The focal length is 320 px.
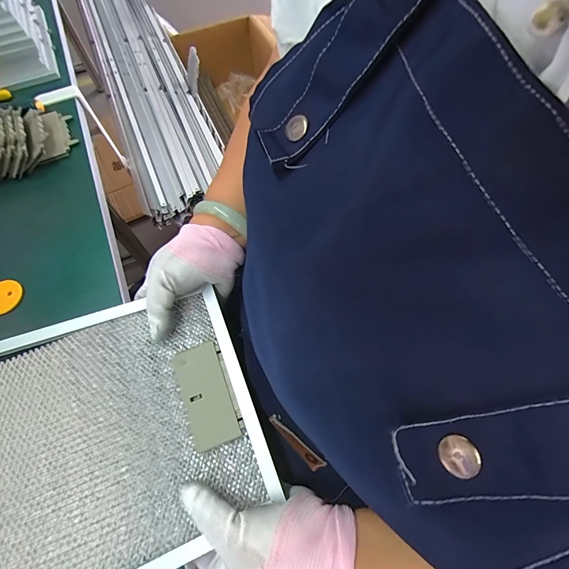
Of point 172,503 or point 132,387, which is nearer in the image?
point 172,503

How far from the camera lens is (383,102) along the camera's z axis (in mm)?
149

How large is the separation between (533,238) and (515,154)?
29 millimetres

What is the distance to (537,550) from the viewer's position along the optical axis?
0.343 feet

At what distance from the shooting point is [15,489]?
0.257m

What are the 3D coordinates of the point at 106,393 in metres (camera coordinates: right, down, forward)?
(-0.158, 0.097, 0.285)

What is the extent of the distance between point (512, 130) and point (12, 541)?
0.401 meters

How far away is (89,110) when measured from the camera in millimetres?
491

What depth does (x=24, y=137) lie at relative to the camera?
38.0cm

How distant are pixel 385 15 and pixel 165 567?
0.365m

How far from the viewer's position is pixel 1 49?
437 mm

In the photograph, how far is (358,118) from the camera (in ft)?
0.517

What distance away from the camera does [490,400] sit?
0.382 feet

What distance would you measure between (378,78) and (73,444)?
340 mm

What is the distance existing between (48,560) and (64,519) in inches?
1.03

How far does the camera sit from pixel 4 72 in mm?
464

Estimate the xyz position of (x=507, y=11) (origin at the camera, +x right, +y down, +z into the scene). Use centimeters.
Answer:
(8.2, -10.0, 11.8)

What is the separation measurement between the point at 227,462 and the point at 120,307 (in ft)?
0.565

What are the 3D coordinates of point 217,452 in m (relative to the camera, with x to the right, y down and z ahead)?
(-0.056, 0.140, 0.268)

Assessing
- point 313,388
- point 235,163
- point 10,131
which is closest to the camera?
point 313,388

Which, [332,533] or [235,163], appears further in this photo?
[235,163]

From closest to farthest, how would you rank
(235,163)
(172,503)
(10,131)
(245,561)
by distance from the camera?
(245,561)
(172,503)
(235,163)
(10,131)

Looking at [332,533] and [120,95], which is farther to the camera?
[120,95]
